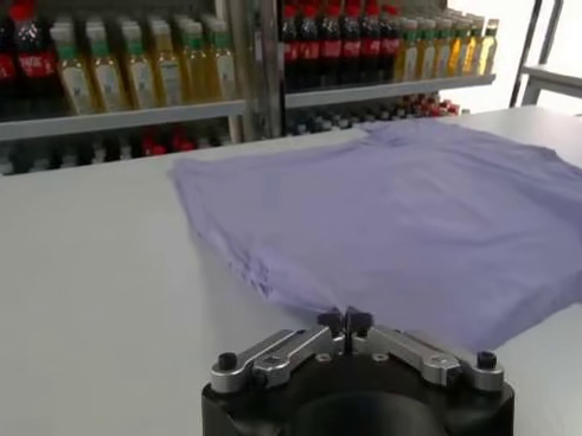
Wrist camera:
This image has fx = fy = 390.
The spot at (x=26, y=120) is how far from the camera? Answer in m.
It's 0.944 metres away.
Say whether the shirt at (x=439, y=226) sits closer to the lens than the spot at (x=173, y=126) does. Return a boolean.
True
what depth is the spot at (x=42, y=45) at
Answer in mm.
917 millimetres, roughly.
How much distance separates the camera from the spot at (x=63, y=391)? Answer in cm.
It's roughly 26.0 centimetres from the lens.
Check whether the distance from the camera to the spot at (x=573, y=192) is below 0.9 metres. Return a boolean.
True
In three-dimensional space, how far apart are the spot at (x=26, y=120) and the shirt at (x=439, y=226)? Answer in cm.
The distance is about 96.0 centimetres.
